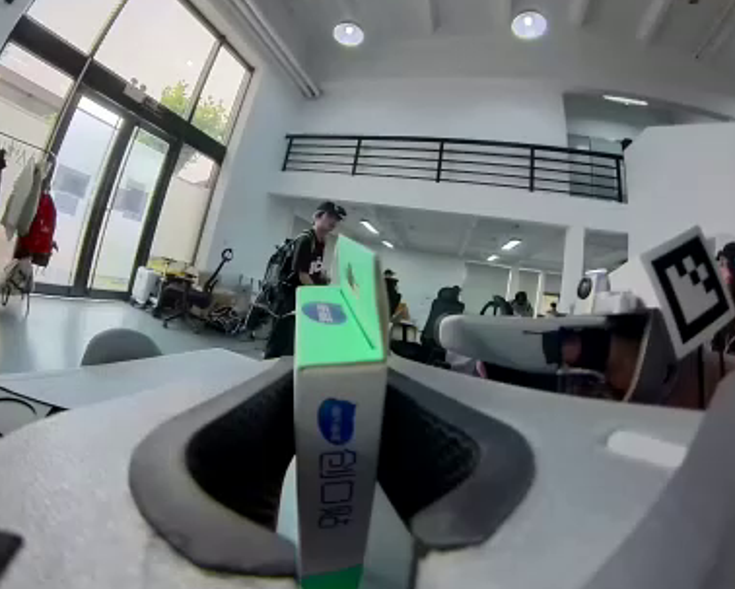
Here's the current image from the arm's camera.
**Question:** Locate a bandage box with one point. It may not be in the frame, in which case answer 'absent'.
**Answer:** (341, 422)

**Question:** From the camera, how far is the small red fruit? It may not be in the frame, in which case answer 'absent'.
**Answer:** absent

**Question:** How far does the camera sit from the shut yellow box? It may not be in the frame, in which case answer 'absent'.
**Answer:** absent

